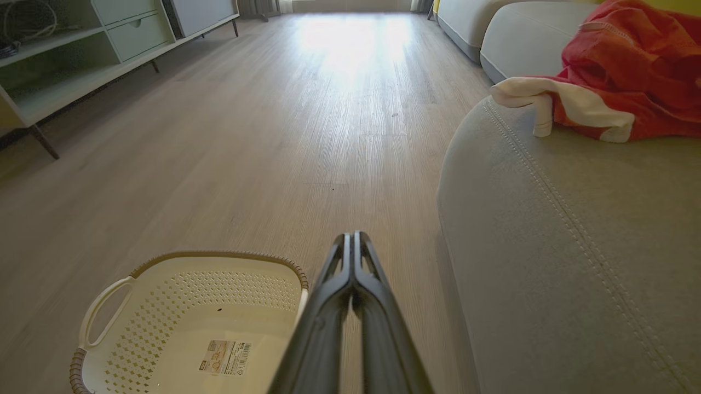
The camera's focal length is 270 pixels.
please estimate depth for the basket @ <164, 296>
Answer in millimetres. The basket @ <164, 296> sits 453 millimetres from the camera.
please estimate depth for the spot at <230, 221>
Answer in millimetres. The spot at <230, 221> sits 721 millimetres from the camera.
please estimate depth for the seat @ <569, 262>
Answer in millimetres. The seat @ <569, 262> sits 227 millimetres from the camera.
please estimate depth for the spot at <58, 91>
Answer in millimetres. The spot at <58, 91> sits 1017 millimetres from the camera.
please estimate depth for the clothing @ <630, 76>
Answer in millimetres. The clothing @ <630, 76> sits 216 millimetres from the camera.
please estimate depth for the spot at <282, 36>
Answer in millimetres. The spot at <282, 36> sits 2312 millimetres from the camera.
